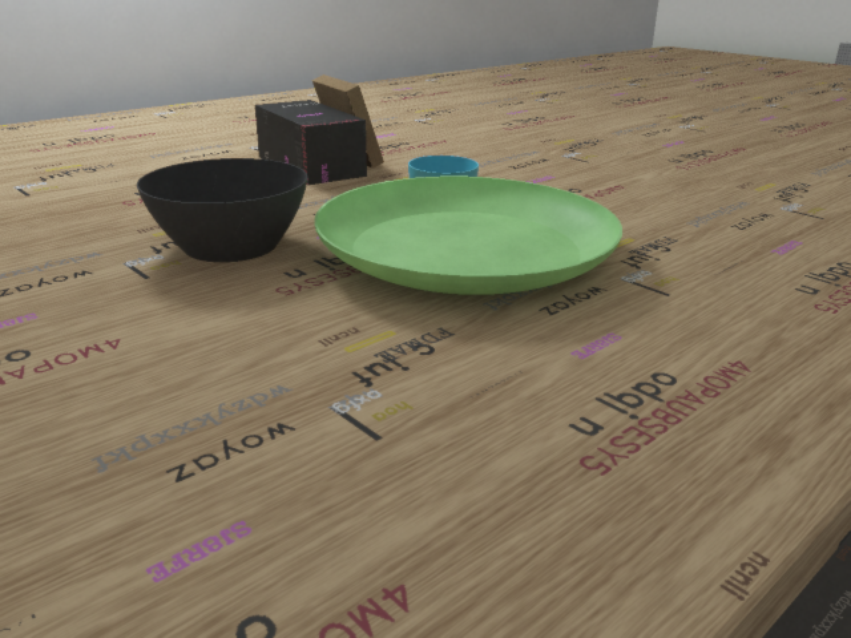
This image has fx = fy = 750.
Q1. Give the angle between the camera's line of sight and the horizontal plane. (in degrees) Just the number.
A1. 26

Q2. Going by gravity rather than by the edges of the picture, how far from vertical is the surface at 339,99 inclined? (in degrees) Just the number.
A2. 19

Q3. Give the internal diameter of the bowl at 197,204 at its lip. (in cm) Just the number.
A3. 9.9

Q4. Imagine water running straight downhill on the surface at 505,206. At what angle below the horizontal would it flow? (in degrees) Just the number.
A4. 31

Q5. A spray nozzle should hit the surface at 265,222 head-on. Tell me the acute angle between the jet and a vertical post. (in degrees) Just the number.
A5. 65

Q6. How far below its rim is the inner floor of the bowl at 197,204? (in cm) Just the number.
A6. 3.7

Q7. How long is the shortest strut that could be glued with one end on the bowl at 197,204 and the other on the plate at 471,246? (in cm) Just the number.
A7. 1.1

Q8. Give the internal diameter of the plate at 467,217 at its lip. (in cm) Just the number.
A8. 18.2

